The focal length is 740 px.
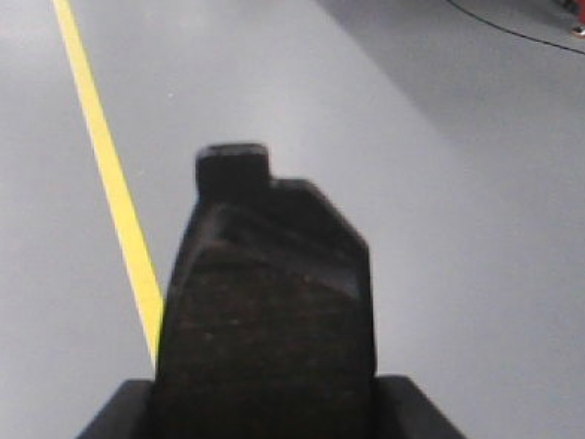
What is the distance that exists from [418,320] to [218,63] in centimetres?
134.1

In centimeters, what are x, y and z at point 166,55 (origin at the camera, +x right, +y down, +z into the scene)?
(-44.2, -57.2, 258.9)

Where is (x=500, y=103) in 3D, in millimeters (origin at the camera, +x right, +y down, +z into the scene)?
(678, -377, 2454)

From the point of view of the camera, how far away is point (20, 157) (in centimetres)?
201.3

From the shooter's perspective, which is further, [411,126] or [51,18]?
[51,18]

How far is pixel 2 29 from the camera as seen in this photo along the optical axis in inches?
105.78

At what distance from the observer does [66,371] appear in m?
1.42

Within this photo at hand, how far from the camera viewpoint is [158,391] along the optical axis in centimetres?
10.9

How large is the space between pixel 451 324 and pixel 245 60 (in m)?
1.37

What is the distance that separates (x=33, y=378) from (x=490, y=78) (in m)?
1.86

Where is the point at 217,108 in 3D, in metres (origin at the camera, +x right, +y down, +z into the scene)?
(-0.236, -0.347, 2.307)

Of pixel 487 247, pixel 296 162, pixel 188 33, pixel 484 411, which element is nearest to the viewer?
pixel 484 411

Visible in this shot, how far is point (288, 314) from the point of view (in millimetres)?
108

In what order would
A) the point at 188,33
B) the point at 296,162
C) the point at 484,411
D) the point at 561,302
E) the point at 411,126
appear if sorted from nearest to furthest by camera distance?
the point at 484,411, the point at 561,302, the point at 296,162, the point at 411,126, the point at 188,33

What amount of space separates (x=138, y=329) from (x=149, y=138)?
0.78m

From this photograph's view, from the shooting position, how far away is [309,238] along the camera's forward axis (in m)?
0.11

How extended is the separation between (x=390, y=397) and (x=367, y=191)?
6.195 feet

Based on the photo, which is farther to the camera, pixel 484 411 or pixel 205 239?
pixel 484 411

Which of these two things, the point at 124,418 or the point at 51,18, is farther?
the point at 51,18

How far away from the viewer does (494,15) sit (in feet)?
9.98

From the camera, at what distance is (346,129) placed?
225.2 cm

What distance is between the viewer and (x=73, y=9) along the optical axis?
287.1cm

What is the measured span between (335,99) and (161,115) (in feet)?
1.84
